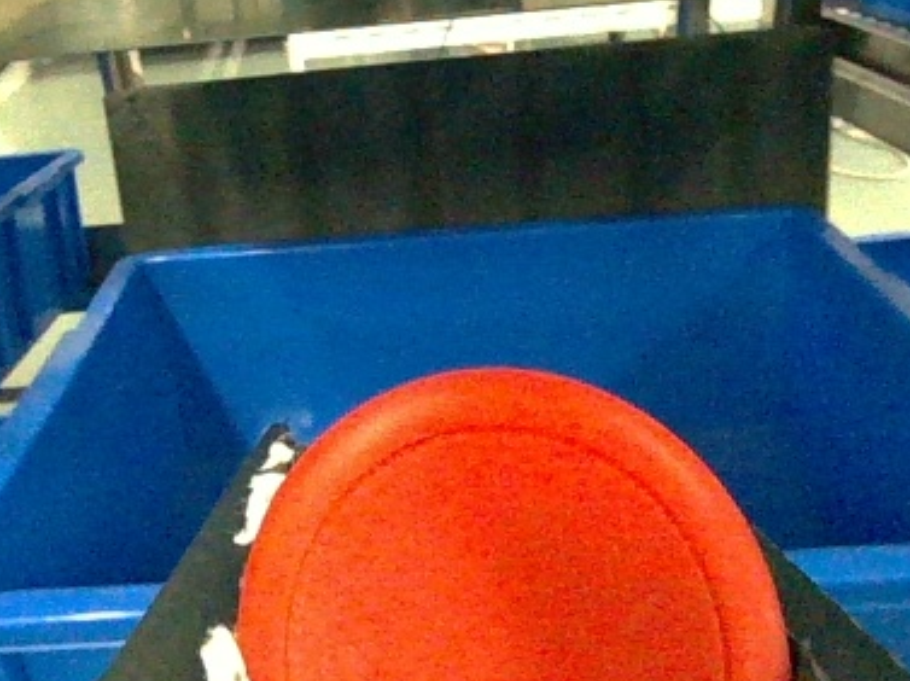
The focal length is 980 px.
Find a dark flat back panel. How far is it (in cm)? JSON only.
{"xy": [471, 141], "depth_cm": 62.4}
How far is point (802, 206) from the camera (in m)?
0.636
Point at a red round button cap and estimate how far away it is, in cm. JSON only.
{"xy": [515, 590], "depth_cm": 6.7}
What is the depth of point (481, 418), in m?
0.070
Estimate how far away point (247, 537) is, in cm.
6.7
